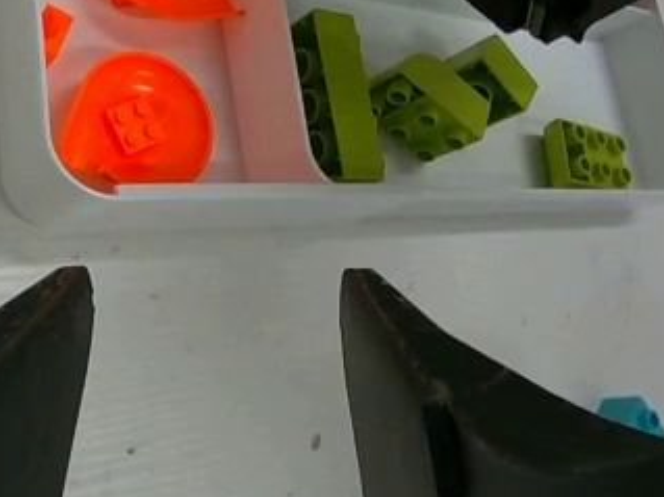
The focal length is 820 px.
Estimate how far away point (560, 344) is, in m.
0.37
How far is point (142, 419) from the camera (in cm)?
25.2
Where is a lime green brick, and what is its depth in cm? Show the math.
Pixel: (492, 69)
Opposite edges: (474, 46), (520, 113)
Apparent size = √((520 - 474)² + (113 - 46)²) = 81 px
Real size ≈ 3.5 cm
Distance = focal length · real size / apparent size = 820 · 3.5 / 81 = 35.4 cm
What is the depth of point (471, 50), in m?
0.35
